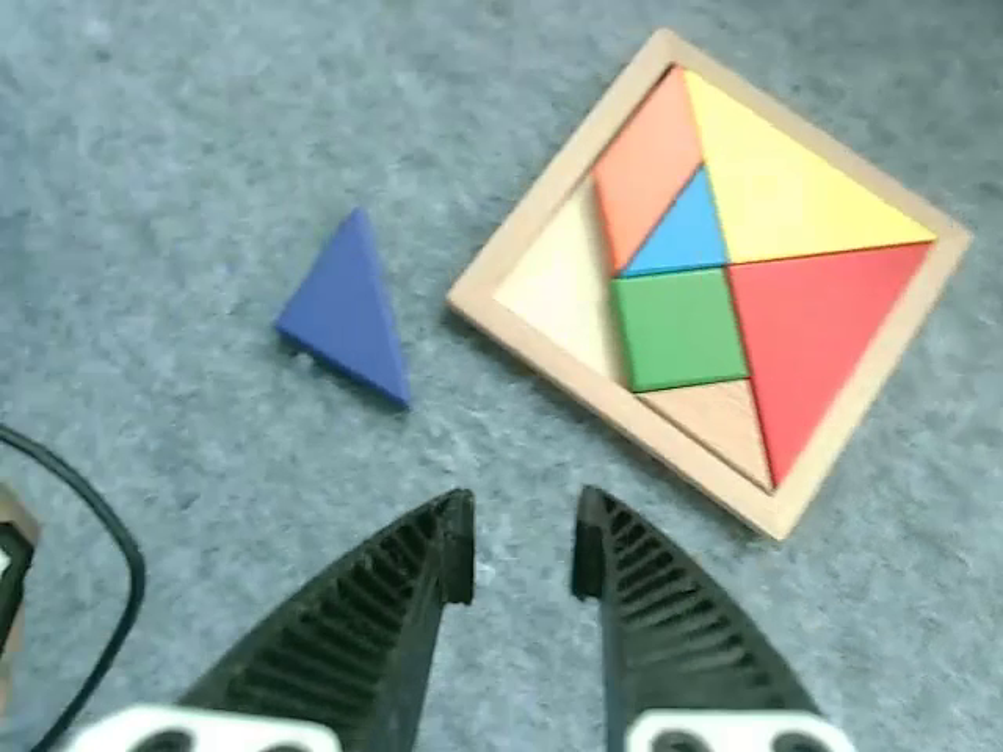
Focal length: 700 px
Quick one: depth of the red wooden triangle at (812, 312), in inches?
approx. 8.5in
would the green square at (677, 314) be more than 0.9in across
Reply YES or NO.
YES
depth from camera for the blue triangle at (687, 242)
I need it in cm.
approx. 21.9cm
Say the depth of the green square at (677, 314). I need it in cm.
approx. 21.4cm
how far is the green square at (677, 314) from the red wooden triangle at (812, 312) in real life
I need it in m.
approx. 0.042m
